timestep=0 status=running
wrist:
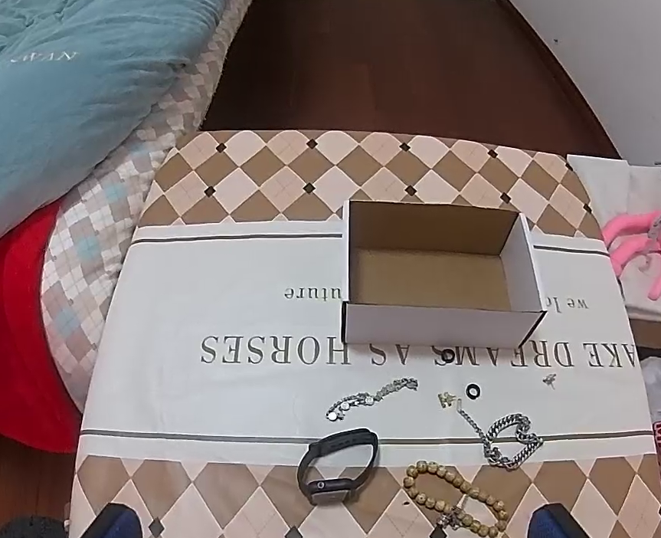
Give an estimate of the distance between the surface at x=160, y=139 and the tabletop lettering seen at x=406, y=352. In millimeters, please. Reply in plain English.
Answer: Close to 463 mm.
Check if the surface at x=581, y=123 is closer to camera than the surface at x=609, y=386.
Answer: No
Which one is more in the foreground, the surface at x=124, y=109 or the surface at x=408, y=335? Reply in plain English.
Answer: Pretty sure it's the surface at x=408, y=335.
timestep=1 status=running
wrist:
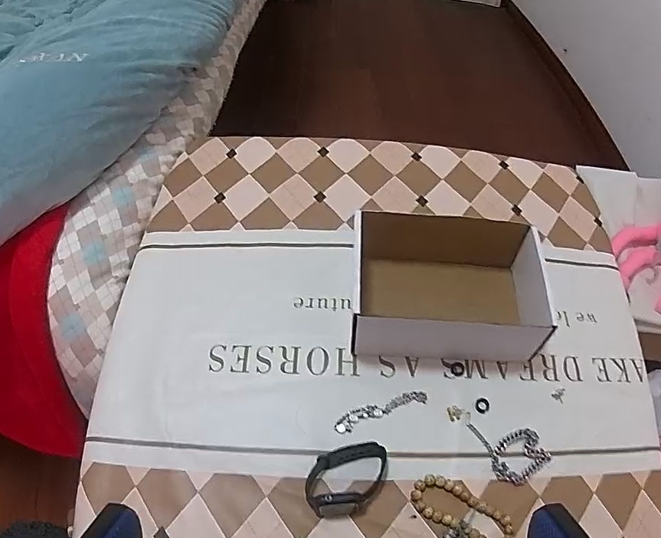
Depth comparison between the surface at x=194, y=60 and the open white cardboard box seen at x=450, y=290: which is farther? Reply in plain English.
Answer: The surface at x=194, y=60 sits farther back.
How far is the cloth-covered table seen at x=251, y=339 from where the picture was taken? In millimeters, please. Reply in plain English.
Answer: Maybe 445 mm.
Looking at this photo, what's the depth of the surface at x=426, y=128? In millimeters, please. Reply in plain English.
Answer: Close to 1386 mm.
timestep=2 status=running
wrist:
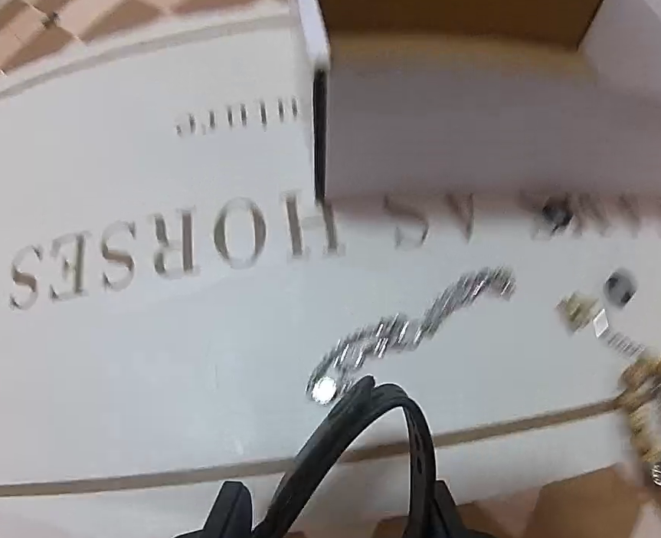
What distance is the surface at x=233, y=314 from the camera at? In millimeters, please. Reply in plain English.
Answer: Roughly 165 mm.
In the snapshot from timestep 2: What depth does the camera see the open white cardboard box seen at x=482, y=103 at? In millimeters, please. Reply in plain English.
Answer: 144 mm.
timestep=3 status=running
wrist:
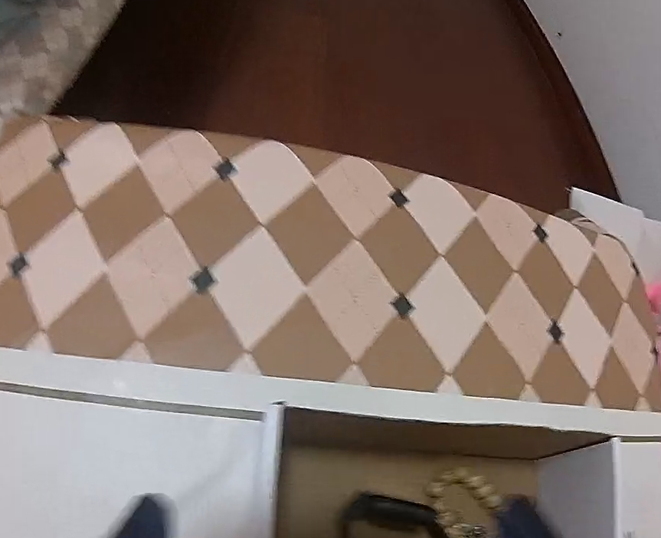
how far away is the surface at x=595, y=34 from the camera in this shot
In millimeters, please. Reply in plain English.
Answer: The camera is 1135 mm from the surface at x=595, y=34.
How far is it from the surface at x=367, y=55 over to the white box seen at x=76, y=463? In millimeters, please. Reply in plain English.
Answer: Estimated: 1203 mm.
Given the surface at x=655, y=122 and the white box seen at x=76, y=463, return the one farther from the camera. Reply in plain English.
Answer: It would be the surface at x=655, y=122.
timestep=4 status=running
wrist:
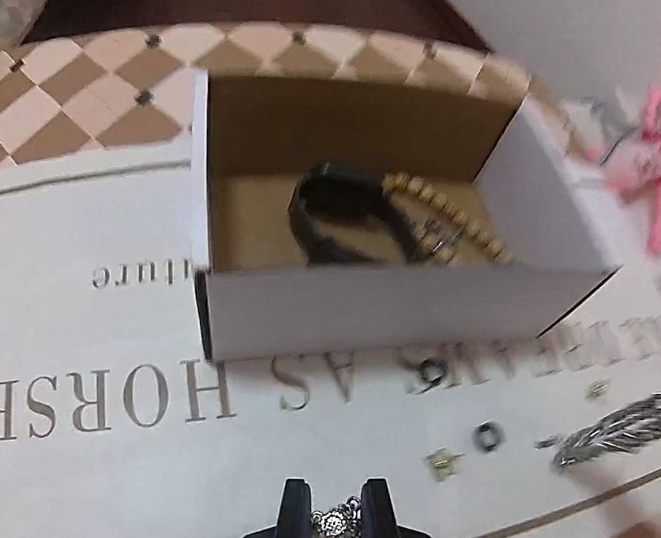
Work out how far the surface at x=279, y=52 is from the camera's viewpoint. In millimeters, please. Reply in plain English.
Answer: 354 mm or so.
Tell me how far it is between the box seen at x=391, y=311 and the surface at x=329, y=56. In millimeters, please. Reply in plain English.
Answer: About 262 mm, straight-line.
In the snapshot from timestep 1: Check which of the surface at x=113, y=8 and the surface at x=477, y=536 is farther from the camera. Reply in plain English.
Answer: The surface at x=113, y=8 is deeper.
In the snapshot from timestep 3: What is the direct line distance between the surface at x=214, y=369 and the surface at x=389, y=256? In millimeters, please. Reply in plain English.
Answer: roughly 132 mm
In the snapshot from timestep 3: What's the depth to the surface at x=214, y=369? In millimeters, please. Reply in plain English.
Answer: Depth: 243 mm.
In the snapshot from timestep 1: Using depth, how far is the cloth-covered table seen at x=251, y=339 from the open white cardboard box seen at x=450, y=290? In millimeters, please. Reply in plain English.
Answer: About 208 mm.
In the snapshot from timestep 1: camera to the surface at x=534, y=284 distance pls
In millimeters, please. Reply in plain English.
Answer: Maybe 423 mm.
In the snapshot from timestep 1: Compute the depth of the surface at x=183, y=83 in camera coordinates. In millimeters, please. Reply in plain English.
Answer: Looks like 653 mm.
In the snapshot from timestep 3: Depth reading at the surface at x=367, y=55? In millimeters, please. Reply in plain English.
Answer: 1173 mm from the camera.
